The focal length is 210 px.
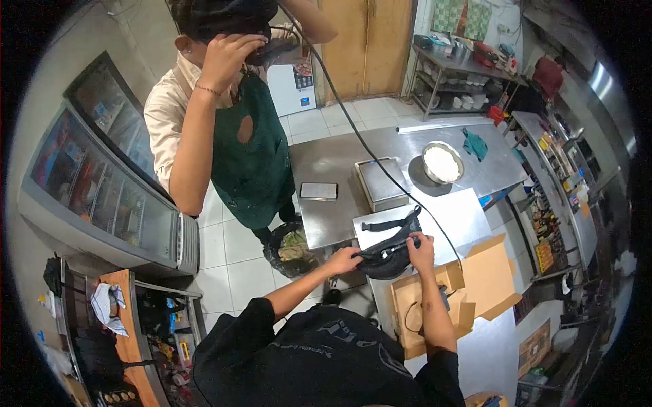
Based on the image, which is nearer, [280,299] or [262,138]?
[280,299]

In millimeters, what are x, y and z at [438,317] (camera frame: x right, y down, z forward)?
(284, 283, 406)

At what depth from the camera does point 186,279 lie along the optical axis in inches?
54.42

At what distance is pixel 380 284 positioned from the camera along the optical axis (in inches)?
25.53

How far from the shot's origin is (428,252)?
1.798 ft

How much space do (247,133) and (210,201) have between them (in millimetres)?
1475

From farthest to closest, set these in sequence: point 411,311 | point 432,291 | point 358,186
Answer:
point 358,186, point 411,311, point 432,291

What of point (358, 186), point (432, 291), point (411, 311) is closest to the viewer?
point (432, 291)

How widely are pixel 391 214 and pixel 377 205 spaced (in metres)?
0.08

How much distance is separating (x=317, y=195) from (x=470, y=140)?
3.223ft

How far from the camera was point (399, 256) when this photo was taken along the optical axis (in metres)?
0.64

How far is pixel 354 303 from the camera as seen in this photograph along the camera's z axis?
135.6cm

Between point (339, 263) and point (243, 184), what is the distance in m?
0.46

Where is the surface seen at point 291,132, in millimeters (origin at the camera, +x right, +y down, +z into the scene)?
(-364, -798, 2166)

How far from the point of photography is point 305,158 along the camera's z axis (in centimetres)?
97.8

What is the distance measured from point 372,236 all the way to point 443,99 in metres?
2.11

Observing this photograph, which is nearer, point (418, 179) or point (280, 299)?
point (280, 299)

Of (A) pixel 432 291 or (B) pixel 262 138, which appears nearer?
(A) pixel 432 291

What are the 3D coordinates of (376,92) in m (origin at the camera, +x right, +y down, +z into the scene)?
(0.631, -1.378, 2.236)

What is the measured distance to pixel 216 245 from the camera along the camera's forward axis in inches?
65.51

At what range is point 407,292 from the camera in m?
0.64

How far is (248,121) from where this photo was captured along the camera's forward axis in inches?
22.45

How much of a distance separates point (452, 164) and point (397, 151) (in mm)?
299
